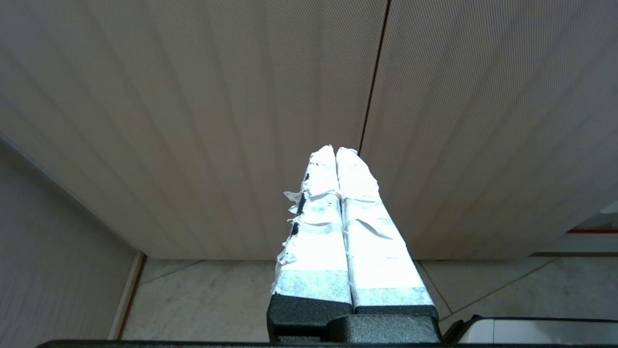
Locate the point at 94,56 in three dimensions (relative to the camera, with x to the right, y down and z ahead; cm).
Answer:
(-19.4, -10.6, 28.8)

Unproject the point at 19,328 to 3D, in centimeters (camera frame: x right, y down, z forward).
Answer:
(-41.7, 22.2, 45.2)

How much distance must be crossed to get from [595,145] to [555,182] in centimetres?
8.4

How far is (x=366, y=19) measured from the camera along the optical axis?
25.6cm

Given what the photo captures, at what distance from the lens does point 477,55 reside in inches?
11.16

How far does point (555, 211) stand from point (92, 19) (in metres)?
0.681

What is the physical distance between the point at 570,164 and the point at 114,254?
827 mm

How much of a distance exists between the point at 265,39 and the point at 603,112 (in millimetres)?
366

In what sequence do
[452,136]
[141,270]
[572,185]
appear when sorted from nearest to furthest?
1. [452,136]
2. [572,185]
3. [141,270]

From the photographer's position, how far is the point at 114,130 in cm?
36.8

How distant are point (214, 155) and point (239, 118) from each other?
7.9 cm

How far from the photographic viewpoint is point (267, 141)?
1.251ft

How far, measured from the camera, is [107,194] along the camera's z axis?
0.488 m

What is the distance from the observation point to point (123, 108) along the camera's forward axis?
1.116 ft

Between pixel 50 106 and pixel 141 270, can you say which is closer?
pixel 50 106

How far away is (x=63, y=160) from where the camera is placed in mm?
420

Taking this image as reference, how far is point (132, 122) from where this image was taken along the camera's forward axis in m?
0.358

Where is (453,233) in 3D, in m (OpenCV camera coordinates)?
(0.276, 0.114, 0.607)

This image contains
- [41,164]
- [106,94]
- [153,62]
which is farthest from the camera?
[41,164]

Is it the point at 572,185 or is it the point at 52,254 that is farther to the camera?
the point at 52,254

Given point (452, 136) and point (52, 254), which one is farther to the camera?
point (52, 254)

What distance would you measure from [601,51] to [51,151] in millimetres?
605

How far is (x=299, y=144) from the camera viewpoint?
38.6 centimetres
